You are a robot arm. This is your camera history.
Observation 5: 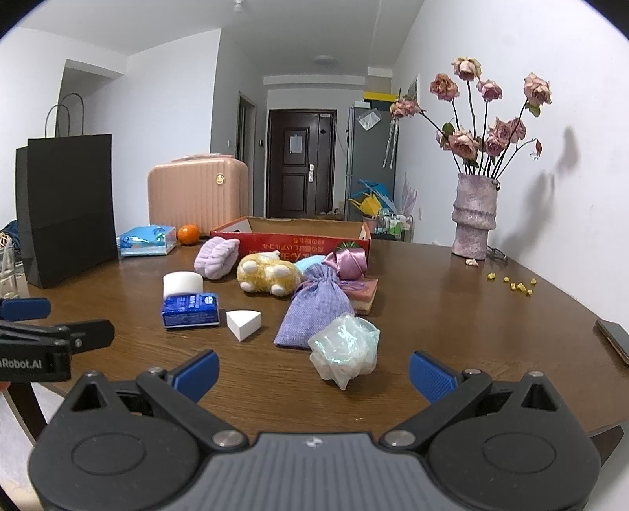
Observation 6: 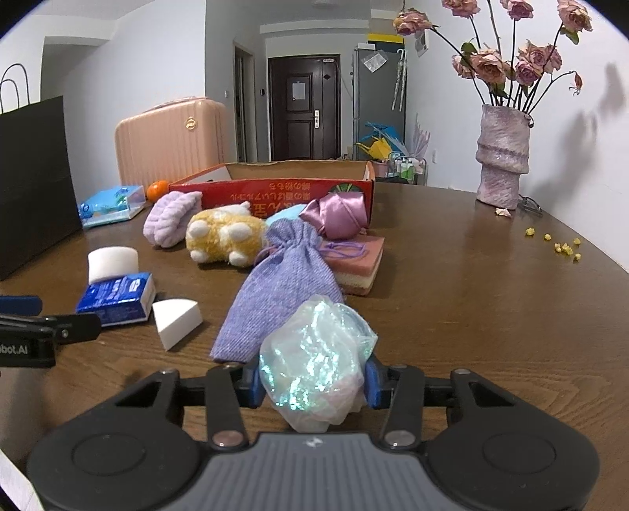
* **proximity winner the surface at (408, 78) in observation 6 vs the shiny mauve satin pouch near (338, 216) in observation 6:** The shiny mauve satin pouch near (338, 216) in observation 6.
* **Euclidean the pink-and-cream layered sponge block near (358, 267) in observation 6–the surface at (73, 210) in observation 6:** 64.1 cm.
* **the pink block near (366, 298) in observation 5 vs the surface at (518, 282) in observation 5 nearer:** The pink block near (366, 298) in observation 5.
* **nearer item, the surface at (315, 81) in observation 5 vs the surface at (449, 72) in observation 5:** The surface at (449, 72) in observation 5.
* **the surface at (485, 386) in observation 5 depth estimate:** 7.4 cm.
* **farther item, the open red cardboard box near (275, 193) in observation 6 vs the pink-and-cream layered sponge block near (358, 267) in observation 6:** The open red cardboard box.
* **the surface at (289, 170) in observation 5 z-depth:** 480.3 cm.
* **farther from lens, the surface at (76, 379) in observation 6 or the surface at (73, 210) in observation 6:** The surface at (73, 210) in observation 6.
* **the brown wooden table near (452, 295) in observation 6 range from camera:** 26.7 cm.
